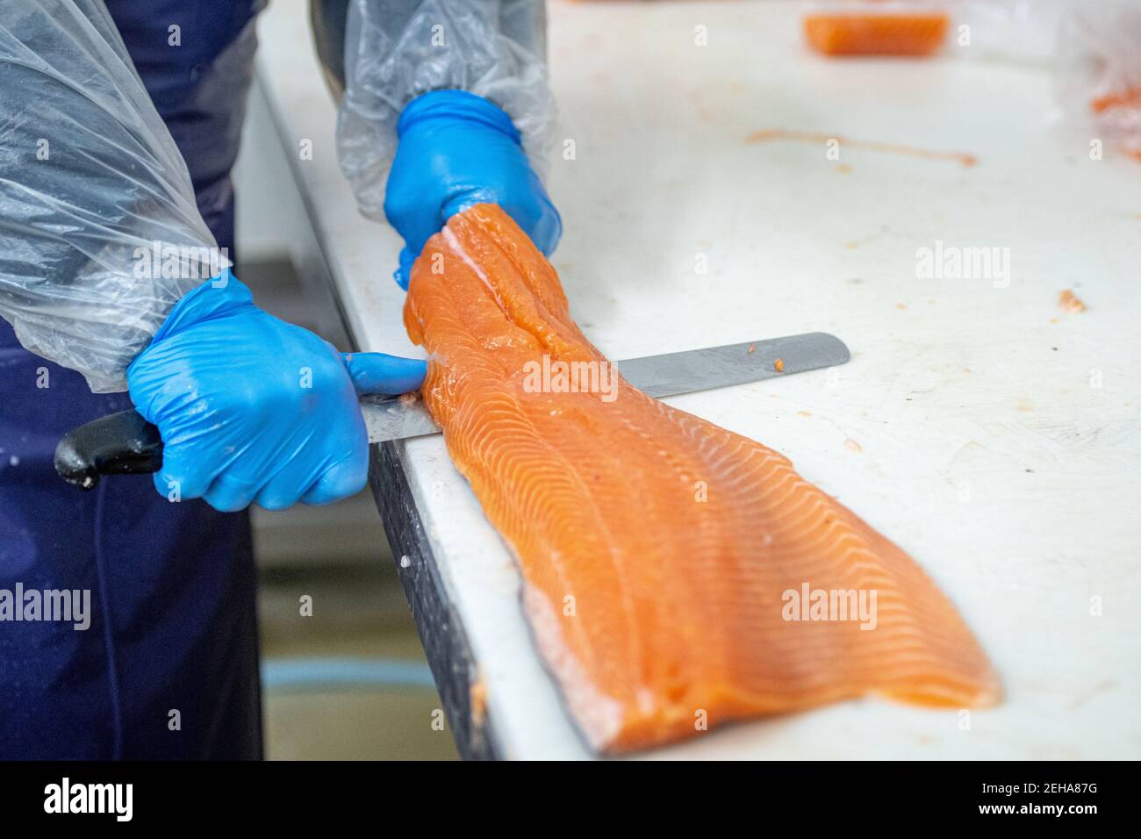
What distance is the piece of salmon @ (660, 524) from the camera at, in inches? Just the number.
28.5
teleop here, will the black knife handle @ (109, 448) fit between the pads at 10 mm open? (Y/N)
N.
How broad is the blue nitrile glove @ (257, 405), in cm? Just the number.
9.6
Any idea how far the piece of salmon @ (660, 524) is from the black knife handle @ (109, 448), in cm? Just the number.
25.5
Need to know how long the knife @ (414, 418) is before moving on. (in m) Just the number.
0.421
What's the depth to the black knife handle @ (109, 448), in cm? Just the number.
74.0
